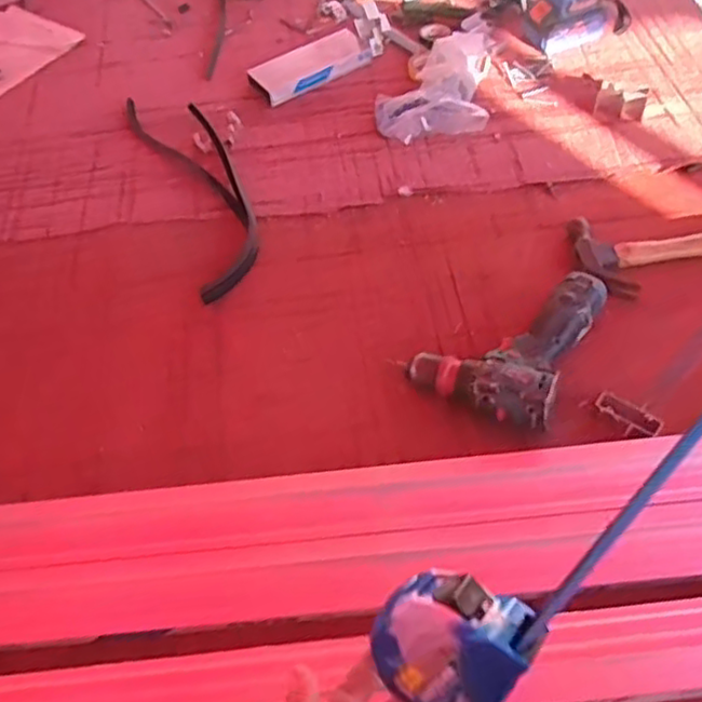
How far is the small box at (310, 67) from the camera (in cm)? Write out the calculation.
Edge pixels: (264, 93), (368, 47)
Physical size ≈ 17.7 cm
Size in the image = √((368 - 264)² + (93 - 47)²) = 114 px
Focal length ≈ 730 px
Depth = focal length × physical size / size in the image = 730 × 17.7 / 114 = 113.3 cm
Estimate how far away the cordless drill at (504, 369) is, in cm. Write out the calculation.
Edge pixels: (575, 270), (502, 422)
Physical size ≈ 18.3 cm
Size in the image = √((575 - 502)² + (422 - 270)²) = 169 px
Depth = focal length × physical size / size in the image = 730 × 18.3 / 169 = 79.0 cm
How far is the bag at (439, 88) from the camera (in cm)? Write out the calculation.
Edge pixels: (374, 114), (489, 114)
Physical size ≈ 17.1 cm
Size in the image = 489 - 374 = 115 px
Depth = focal length × physical size / size in the image = 730 × 17.1 / 115 = 108.5 cm
